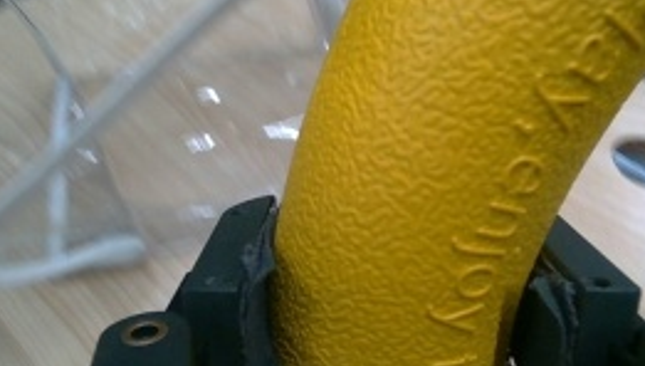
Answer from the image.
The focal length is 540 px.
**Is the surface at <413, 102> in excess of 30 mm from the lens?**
Yes.

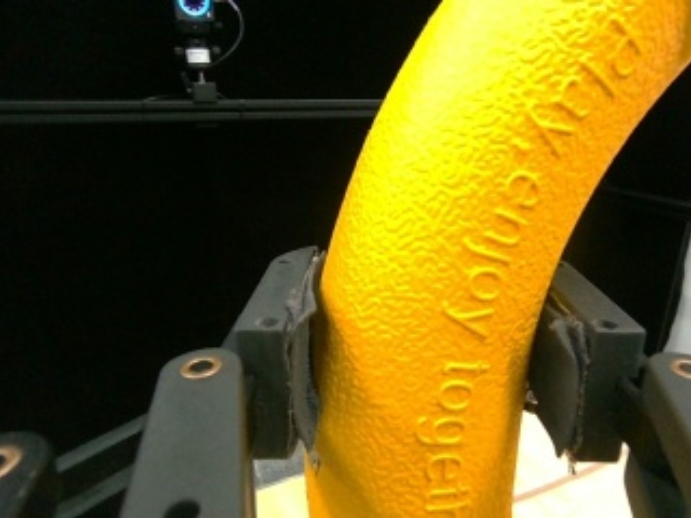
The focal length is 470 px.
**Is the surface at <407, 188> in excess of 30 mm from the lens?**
Yes.

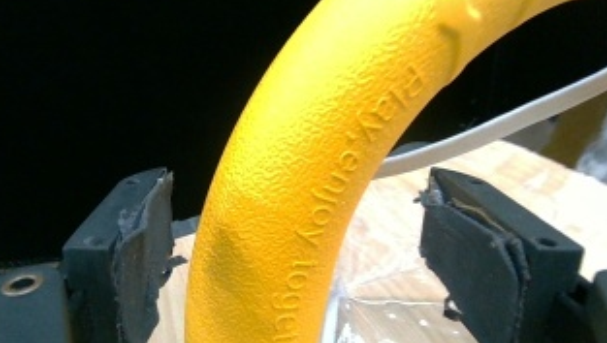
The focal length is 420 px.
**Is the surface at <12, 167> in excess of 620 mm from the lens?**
Yes.

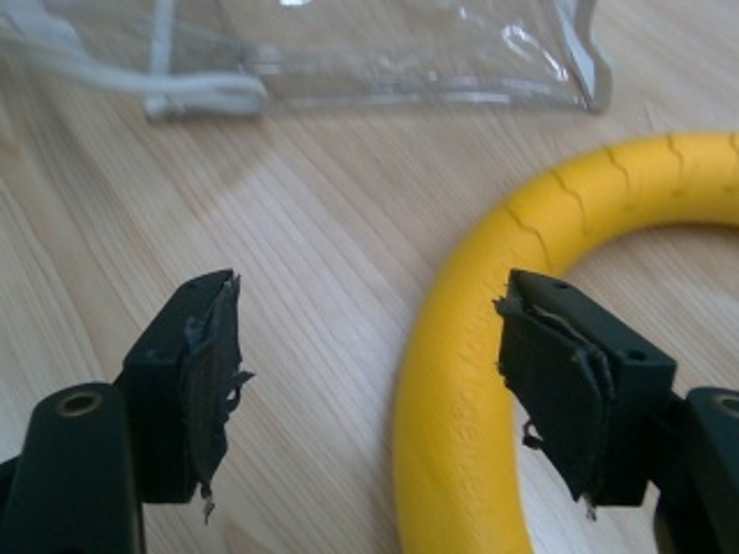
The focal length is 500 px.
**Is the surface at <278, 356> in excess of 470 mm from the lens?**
No.

